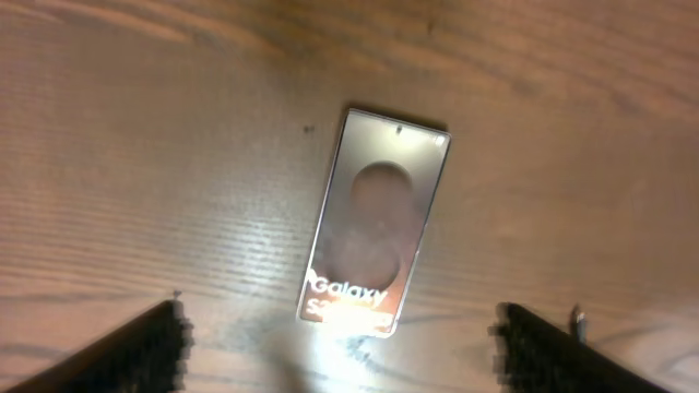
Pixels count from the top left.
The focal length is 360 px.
If the gripper moves 200 millimetres in the direction it points, is it still short of the phone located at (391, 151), or not?
Answer: No.
Give the horizontal offset in the image from the fingertips to the phone. Give it in mm.
Answer: right: 28
